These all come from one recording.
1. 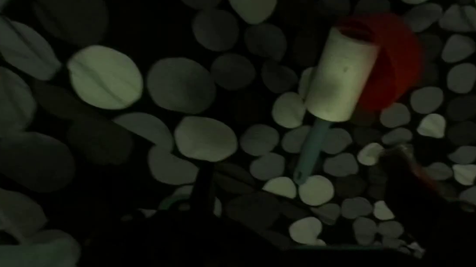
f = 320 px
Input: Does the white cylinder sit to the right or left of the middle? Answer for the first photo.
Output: right
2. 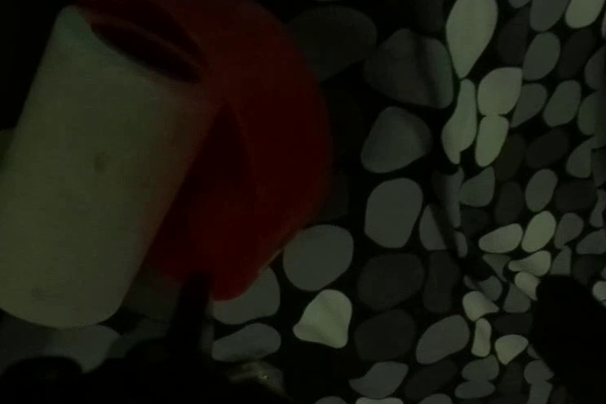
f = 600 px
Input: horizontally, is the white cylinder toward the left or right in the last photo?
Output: left
